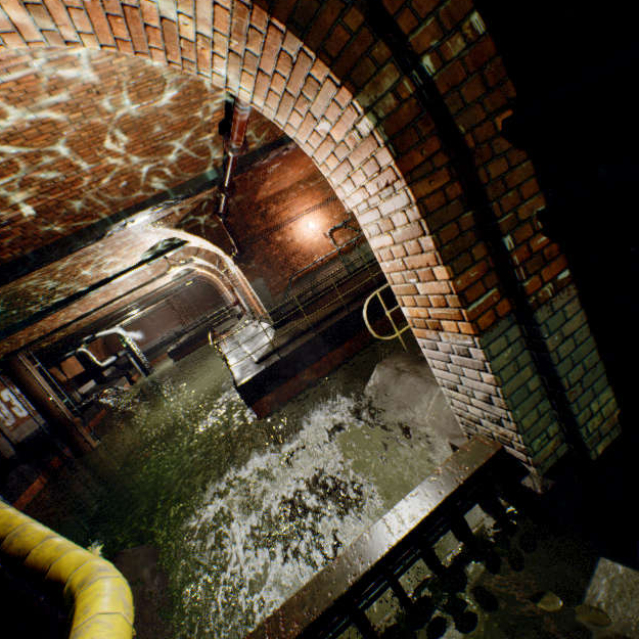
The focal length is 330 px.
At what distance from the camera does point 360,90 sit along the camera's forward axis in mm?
1565

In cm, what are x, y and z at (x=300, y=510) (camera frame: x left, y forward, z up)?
(24, 409, -239)

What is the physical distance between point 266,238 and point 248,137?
5.54 meters

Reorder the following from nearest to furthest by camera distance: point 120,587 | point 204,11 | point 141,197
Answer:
point 204,11, point 120,587, point 141,197

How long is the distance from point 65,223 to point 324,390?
288 inches

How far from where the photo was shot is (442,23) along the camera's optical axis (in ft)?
4.95

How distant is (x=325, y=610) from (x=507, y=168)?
8.83 ft

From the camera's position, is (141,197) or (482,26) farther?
(141,197)

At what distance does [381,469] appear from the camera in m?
3.57

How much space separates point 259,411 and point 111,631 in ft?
23.5

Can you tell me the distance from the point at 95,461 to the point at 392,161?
20.2 m

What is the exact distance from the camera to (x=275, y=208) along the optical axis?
11402 millimetres

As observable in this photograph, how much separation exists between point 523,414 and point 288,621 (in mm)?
1916

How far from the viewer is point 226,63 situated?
1800 mm

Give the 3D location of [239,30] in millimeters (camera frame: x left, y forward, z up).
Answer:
(377, 1557, 1373)

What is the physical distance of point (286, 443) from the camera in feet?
31.6

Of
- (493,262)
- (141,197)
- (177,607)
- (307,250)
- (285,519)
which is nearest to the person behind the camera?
(493,262)

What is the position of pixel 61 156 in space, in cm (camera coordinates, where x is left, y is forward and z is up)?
(314, 400, 198)

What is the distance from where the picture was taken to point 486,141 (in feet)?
5.45

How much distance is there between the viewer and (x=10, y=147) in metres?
3.45

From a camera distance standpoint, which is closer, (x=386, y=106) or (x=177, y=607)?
(x=386, y=106)

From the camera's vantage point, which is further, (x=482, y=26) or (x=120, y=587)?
(x=120, y=587)

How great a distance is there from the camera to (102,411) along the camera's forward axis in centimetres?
2384
